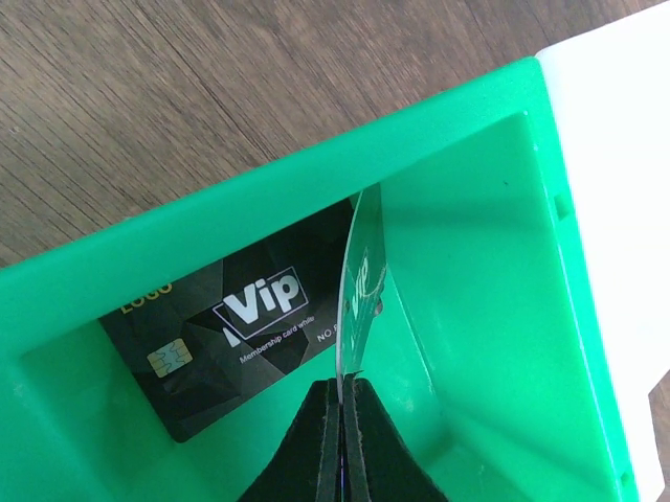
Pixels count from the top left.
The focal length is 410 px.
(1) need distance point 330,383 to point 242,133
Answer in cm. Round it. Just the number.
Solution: 9
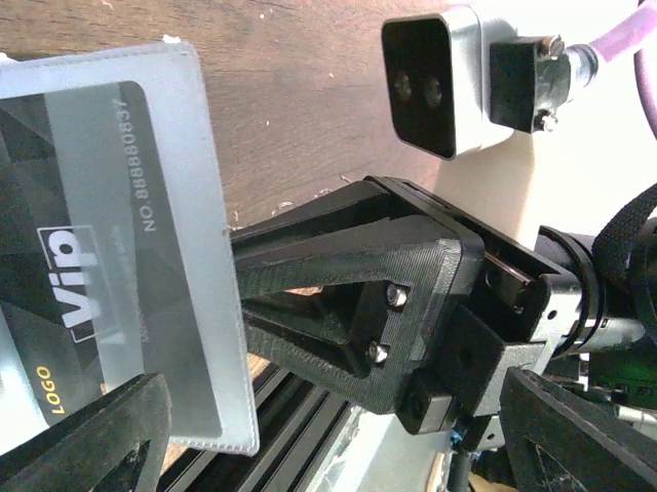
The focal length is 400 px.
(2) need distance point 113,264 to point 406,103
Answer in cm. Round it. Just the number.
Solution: 10
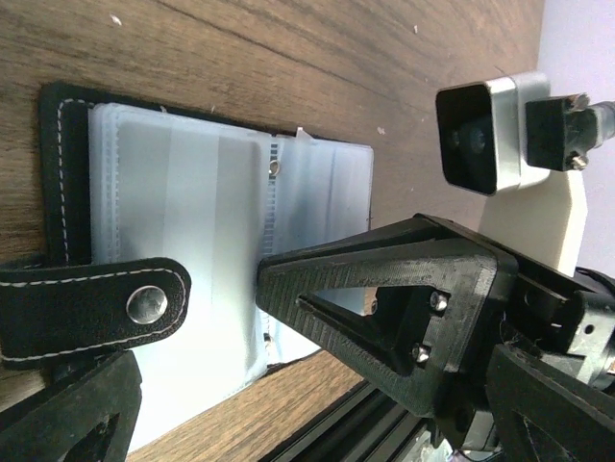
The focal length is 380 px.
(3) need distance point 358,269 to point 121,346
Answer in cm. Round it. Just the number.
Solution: 7
